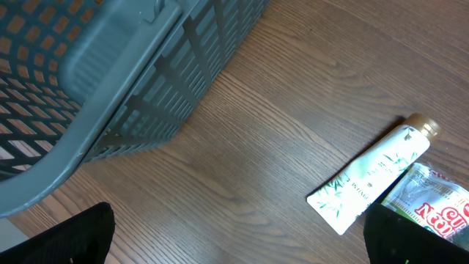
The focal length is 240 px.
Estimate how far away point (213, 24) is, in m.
0.222
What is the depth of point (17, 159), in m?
0.201
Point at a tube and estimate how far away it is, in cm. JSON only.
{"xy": [342, 199], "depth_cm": 35.9}
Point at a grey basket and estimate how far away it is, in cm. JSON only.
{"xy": [155, 41], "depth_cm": 13.8}
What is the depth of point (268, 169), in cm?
39.3
